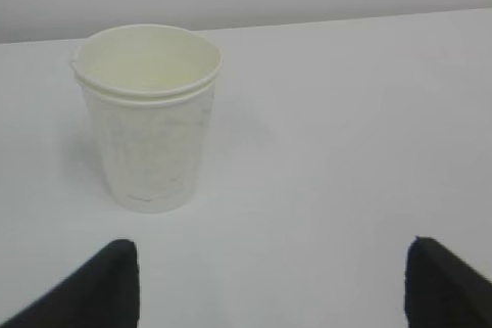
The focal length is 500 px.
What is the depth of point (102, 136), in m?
0.254
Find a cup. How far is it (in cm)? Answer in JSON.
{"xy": [147, 115], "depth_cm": 23.4}
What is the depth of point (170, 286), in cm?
24.6
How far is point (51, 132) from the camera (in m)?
0.331
